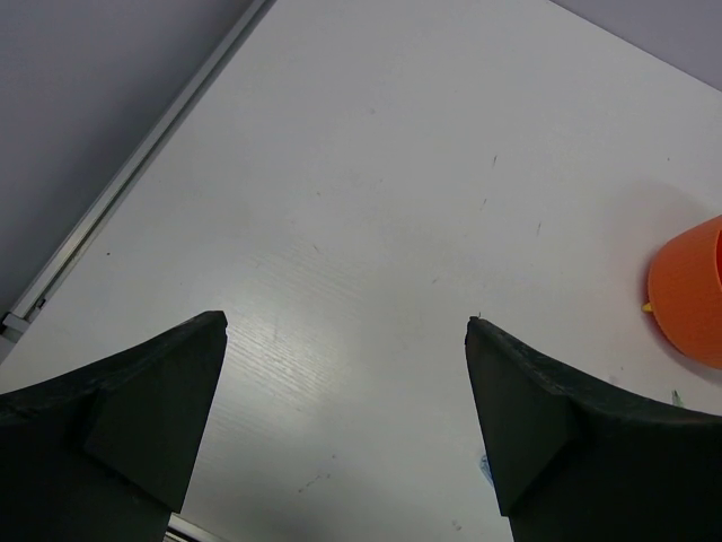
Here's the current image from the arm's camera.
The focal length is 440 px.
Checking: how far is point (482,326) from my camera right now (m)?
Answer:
0.131
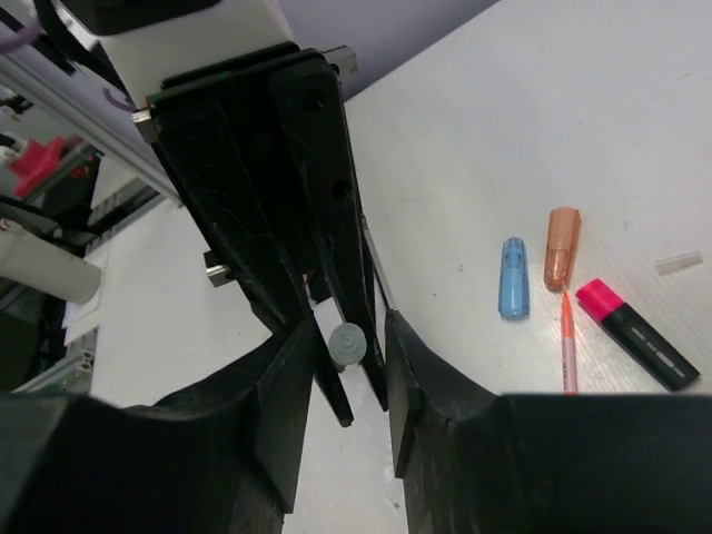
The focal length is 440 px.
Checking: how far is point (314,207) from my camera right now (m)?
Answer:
0.152
